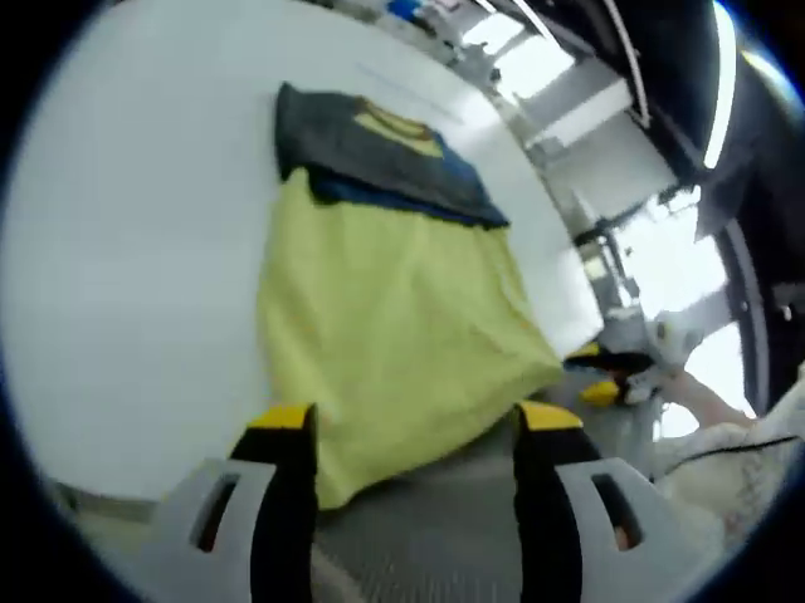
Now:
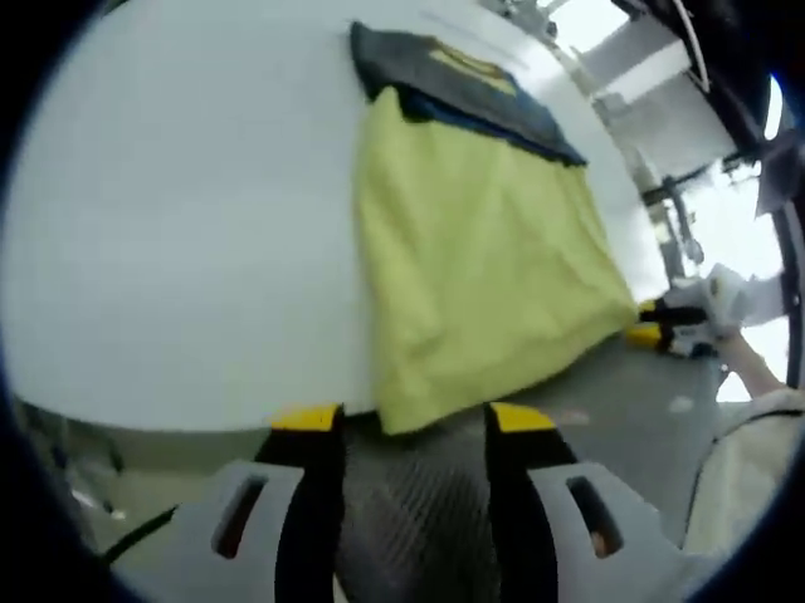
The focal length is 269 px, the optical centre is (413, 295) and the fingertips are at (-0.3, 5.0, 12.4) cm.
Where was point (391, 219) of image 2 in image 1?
[293, 316]
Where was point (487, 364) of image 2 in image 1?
[394, 444]
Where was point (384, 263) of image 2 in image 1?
[285, 360]
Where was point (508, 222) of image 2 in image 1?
[419, 303]
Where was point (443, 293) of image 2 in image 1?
[346, 384]
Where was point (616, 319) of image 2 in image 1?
[537, 380]
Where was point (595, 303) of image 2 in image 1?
[513, 369]
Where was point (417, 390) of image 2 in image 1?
[329, 470]
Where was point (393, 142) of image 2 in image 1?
[299, 231]
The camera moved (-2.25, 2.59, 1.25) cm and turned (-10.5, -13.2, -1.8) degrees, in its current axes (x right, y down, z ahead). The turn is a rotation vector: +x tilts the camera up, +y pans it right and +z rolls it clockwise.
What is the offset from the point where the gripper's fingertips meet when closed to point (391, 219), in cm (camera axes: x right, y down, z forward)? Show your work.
Same point in image 1: (293, 316)
Lens distortion: too large to triangulate
Depth ≈ 15.0 cm
Right of the camera ≈ -1.2 cm
Down from the camera ≈ -4.4 cm
From the fingertips = (right, down, depth) − fingertips = (-1.2, -4.4, 15.0) − (-0.3, 5.0, 12.4) = (-0.9, -9.4, 2.6) cm
Between the fingers? no
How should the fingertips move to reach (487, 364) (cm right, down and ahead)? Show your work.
Same point in image 1: (394, 444)
Lens distortion: too large to triangulate
Depth ≈ 16.4 cm
Right of the camera ≈ 4.8 cm
Down from the camera ≈ 4.5 cm
From the fingertips = (right, down, depth) − fingertips = (4.8, 4.5, 16.4) − (-0.3, 5.0, 12.4) = (5.1, -0.5, 4.0) cm
Between the fingers? no
